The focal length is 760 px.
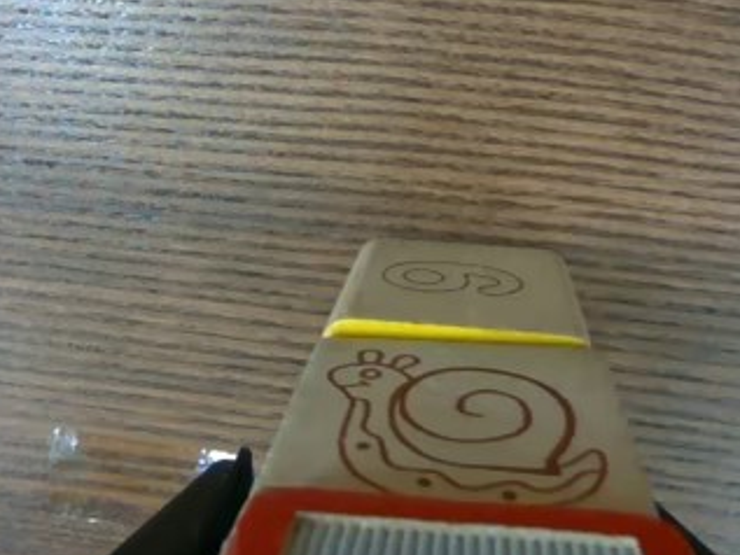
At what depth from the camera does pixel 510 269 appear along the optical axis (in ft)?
0.340

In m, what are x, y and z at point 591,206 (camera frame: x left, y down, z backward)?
(-0.032, -0.010, -0.108)

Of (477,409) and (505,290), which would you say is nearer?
(477,409)

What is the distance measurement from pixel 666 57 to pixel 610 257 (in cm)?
3.0

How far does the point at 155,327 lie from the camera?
4.95 inches

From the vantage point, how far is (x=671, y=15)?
9.8cm

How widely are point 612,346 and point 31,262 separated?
0.304 ft

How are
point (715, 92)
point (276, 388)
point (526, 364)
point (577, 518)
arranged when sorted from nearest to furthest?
point (577, 518) < point (526, 364) < point (715, 92) < point (276, 388)

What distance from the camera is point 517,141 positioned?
10.6 centimetres

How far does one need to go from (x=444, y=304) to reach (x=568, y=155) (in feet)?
0.106

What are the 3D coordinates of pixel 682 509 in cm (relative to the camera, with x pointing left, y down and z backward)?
(-5.1, 3.8, -12.3)

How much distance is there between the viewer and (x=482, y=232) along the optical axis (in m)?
0.112

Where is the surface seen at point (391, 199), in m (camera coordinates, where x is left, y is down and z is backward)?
(-0.003, -0.012, -0.112)

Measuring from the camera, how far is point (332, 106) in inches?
4.29

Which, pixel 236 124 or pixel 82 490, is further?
pixel 82 490

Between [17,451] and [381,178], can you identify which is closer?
[381,178]

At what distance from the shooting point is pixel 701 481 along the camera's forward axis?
121mm

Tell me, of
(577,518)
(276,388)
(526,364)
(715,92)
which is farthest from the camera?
(276,388)

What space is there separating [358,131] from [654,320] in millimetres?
53

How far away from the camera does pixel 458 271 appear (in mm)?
101

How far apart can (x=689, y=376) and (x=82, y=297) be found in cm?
9.7

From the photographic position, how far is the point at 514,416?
7.0 centimetres

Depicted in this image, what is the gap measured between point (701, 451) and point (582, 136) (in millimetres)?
54
